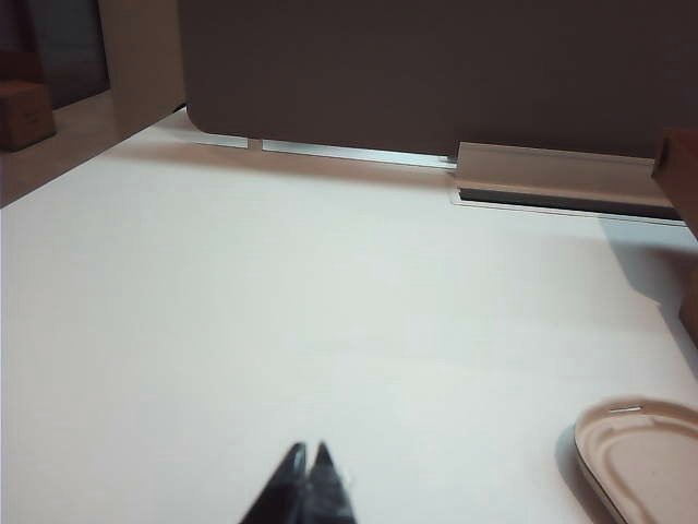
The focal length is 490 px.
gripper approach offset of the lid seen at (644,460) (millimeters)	135
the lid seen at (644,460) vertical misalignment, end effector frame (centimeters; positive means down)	+16
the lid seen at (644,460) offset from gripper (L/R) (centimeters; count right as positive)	+17
